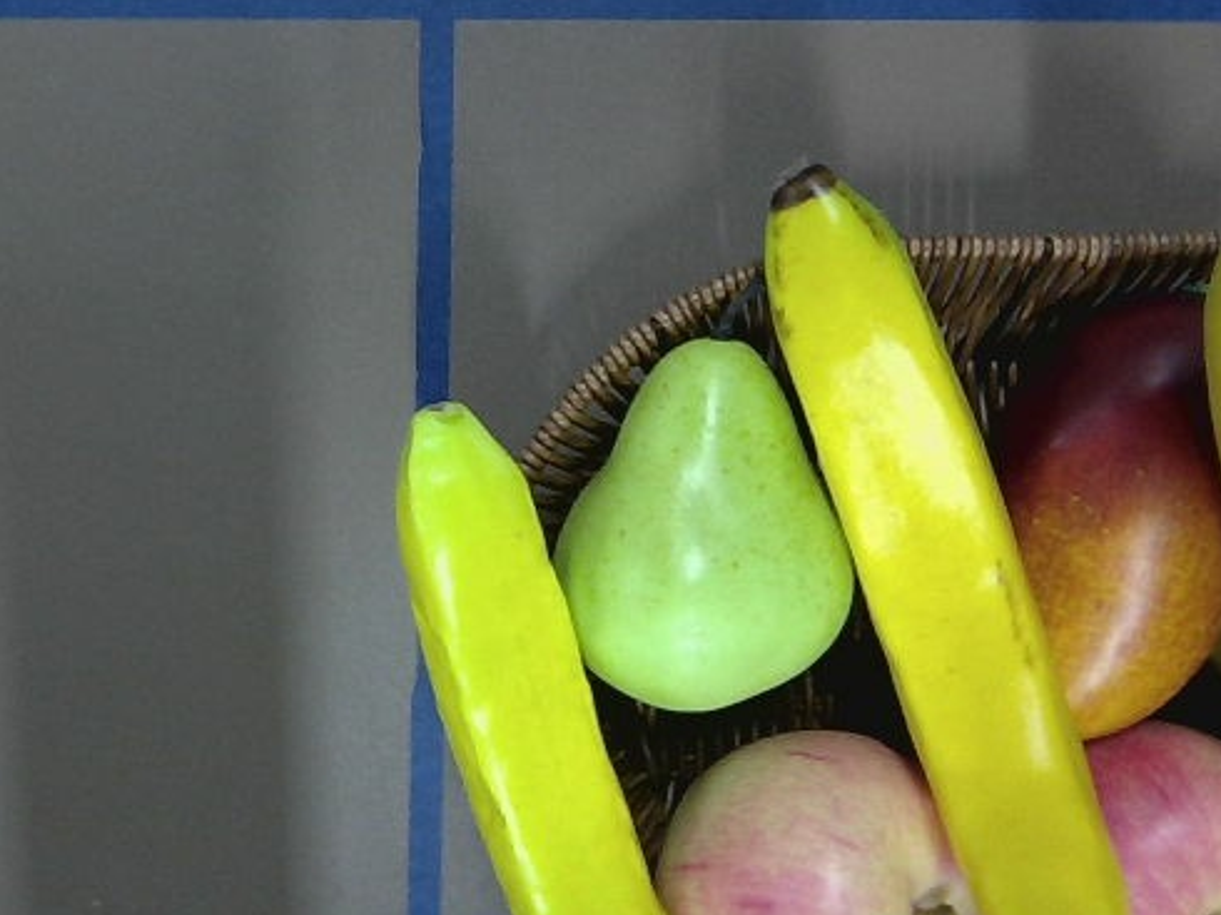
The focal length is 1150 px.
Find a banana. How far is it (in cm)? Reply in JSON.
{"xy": [905, 464], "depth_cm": 26.9}
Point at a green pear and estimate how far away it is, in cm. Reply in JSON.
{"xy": [701, 552], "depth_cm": 27.2}
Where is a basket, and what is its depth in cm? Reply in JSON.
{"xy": [1000, 295], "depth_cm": 31.3}
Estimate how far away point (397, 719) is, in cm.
34.7
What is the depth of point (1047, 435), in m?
0.294
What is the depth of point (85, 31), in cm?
33.6
